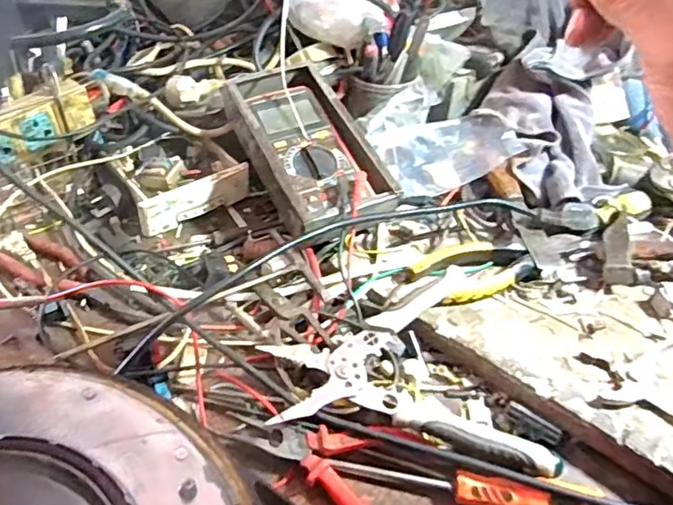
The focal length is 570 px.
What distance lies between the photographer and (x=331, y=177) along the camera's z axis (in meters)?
0.559

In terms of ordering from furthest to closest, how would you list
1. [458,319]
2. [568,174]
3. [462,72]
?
[462,72] → [568,174] → [458,319]

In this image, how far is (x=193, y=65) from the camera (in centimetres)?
67.5

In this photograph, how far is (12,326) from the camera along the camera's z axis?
468mm

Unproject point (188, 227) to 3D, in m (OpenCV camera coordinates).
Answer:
(-0.160, -0.028, 0.591)

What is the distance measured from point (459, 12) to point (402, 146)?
26.7cm

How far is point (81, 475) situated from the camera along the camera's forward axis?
0.304 metres

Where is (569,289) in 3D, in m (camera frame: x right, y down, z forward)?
(0.193, 0.028, 0.541)

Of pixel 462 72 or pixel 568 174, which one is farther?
pixel 462 72

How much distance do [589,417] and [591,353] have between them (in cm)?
5.8

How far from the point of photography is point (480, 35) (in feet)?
2.529

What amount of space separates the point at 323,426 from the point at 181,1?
0.640 m

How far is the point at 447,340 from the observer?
0.491m

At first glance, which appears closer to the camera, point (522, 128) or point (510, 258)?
point (510, 258)

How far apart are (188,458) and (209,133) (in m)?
0.377

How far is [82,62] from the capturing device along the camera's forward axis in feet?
2.187

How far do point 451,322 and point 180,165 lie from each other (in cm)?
30.6

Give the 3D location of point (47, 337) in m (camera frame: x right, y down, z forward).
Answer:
(-0.249, 0.073, 0.463)

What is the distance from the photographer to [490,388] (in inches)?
19.11

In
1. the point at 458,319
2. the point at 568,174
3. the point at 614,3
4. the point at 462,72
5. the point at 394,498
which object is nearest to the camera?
the point at 614,3

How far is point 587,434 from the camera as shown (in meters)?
0.455

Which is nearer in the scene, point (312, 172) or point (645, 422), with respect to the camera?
point (645, 422)

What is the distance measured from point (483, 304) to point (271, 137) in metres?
0.253
